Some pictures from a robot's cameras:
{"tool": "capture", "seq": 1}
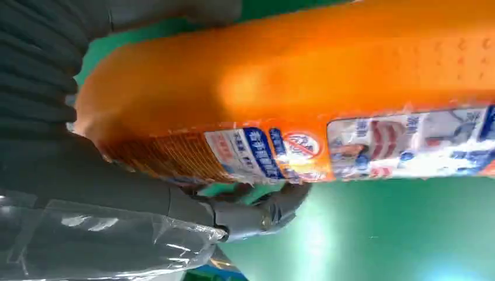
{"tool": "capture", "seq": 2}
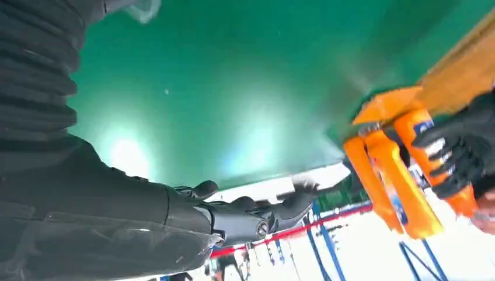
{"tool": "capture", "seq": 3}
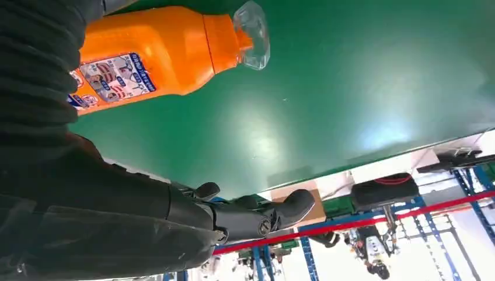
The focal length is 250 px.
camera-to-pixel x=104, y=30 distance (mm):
216
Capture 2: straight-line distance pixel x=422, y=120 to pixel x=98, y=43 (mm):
736
